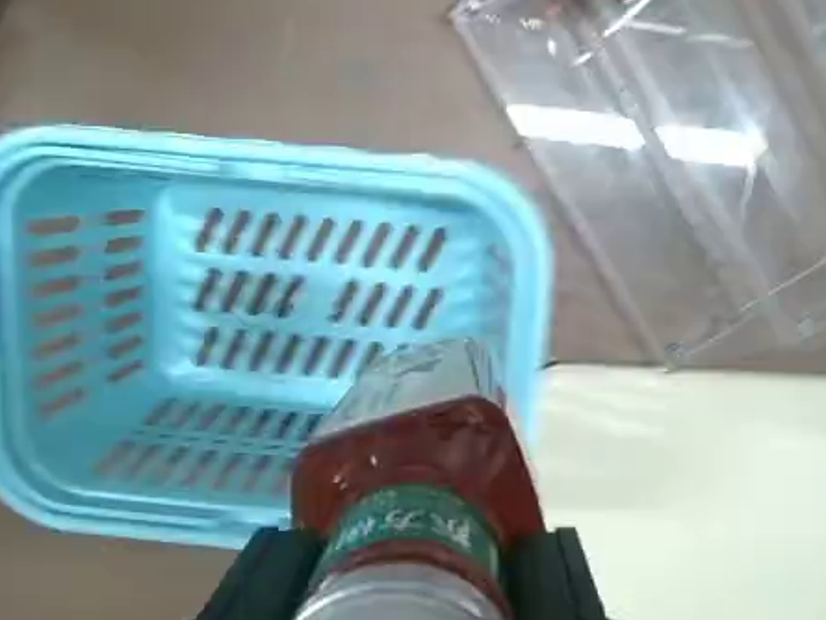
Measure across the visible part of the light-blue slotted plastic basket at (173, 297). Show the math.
Actual span ≈ 23.0 cm
Edge pixels: (226, 544), (260, 142)
Span in pixels = √((260 - 226)² + (544 - 142)²) = 403 px
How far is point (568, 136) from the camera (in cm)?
53.5
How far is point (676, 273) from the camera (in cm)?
55.6
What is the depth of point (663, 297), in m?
0.56
